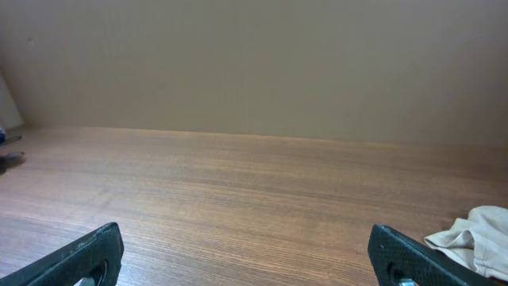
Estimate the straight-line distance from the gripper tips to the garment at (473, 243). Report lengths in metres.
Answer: About 0.323m.
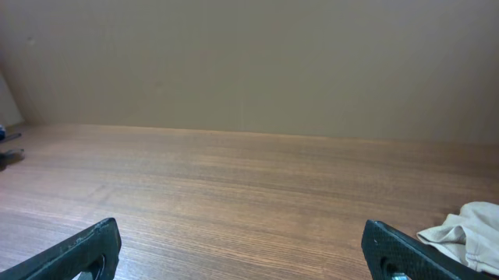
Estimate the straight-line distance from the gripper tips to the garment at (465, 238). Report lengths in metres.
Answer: About 0.323m.
